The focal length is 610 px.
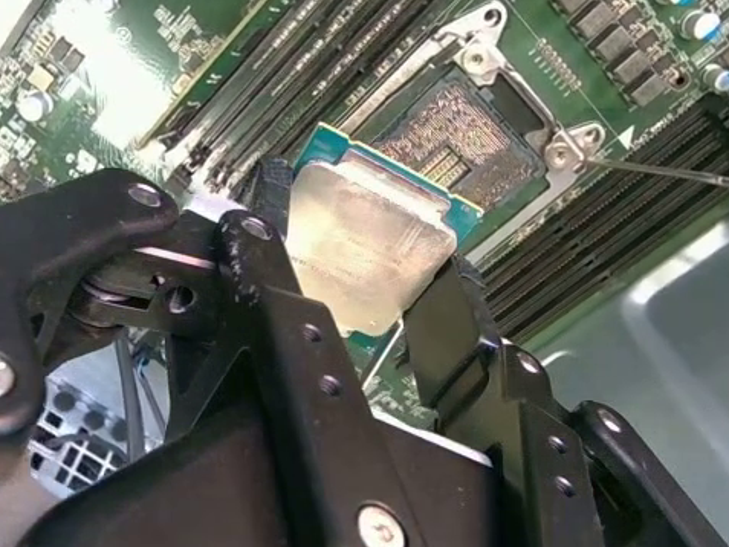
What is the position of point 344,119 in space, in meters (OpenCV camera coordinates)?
(-0.007, -0.053, 0.211)

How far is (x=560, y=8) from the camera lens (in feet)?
0.640

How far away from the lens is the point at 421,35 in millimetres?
198

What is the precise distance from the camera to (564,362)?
25.2 cm

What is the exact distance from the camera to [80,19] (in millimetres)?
190

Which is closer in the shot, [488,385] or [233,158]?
[488,385]

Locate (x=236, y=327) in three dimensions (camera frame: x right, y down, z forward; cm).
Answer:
(-2.0, 0.8, 9.2)

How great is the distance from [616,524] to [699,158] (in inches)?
6.46

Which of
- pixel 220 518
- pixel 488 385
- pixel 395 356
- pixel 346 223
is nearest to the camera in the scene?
pixel 220 518

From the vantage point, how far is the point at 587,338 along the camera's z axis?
25.1 cm

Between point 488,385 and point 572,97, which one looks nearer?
point 488,385

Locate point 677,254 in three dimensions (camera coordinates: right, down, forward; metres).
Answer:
(0.121, -0.007, 0.243)

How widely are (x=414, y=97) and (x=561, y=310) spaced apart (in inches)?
4.27

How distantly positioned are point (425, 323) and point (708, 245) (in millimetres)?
150

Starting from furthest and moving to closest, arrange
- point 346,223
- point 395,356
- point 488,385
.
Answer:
point 395,356 → point 346,223 → point 488,385

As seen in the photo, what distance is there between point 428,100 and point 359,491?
0.165 m

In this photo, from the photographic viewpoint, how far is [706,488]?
18.0cm

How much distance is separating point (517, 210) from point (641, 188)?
0.144ft

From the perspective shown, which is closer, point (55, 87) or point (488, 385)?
point (488, 385)

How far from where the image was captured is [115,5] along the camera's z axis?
0.188 m

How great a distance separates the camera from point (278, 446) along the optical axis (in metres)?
0.071

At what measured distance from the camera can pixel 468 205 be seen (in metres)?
0.144

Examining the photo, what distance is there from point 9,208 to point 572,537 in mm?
86
